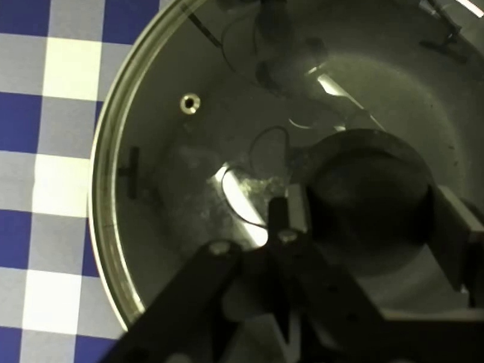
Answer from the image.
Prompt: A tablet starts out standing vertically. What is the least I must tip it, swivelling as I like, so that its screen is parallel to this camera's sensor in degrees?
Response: 82

